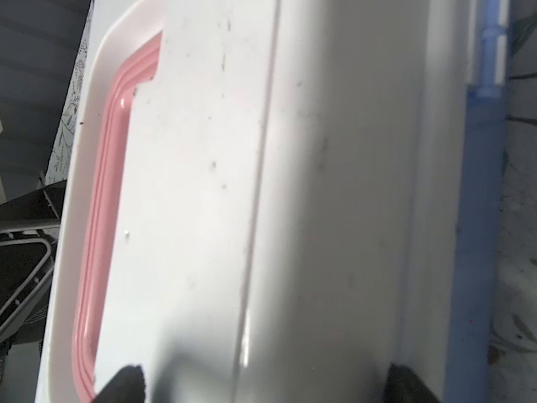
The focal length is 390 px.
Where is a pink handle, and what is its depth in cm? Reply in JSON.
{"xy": [99, 251], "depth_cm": 15.8}
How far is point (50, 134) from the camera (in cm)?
68.3
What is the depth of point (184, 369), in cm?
8.6
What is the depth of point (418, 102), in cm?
9.2
